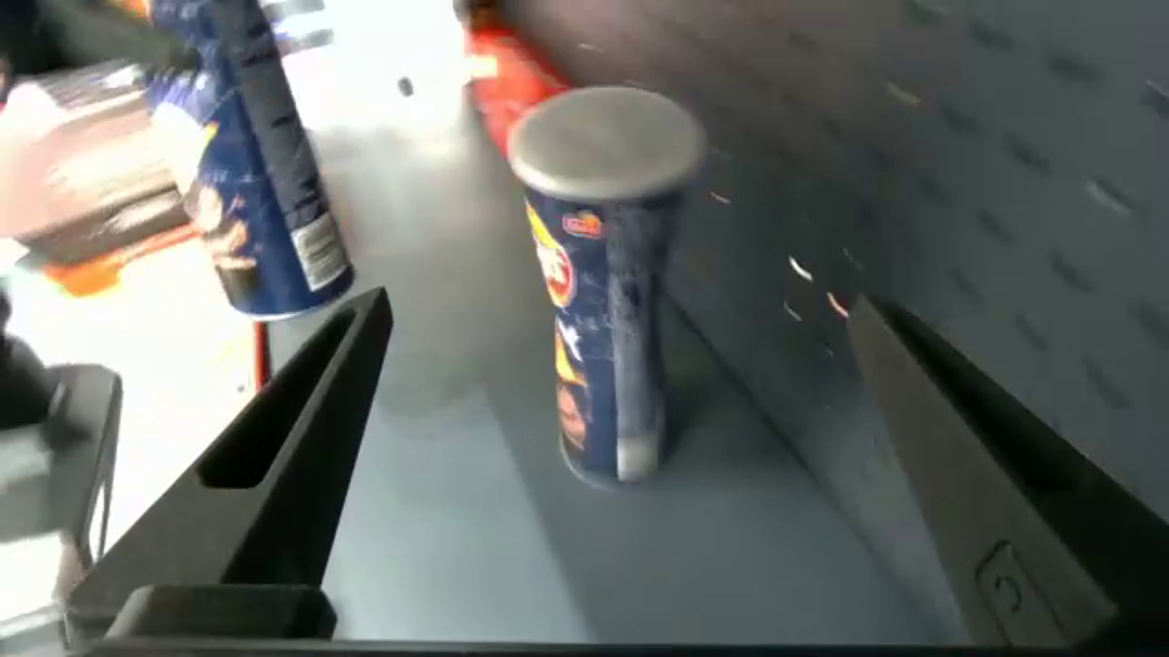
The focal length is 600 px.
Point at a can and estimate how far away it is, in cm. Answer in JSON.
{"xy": [232, 139], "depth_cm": 24.7}
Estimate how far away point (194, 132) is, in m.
0.242
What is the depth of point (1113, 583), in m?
0.063
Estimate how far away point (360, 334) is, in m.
0.106
